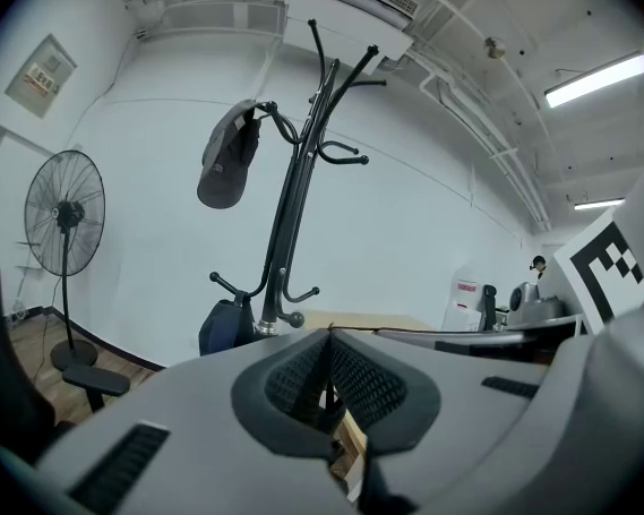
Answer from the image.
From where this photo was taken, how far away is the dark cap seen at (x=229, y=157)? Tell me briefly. The distance from the camera to the dark cap seen at (x=229, y=157) is 39 cm.
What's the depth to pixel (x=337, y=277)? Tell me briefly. The distance from the camera to pixel (x=337, y=277) is 135 cm.
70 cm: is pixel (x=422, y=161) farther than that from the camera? Yes.
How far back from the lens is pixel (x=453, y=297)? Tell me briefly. Looking through the camera, pixel (x=453, y=297) is about 172 cm away.
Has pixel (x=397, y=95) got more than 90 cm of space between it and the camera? Yes.
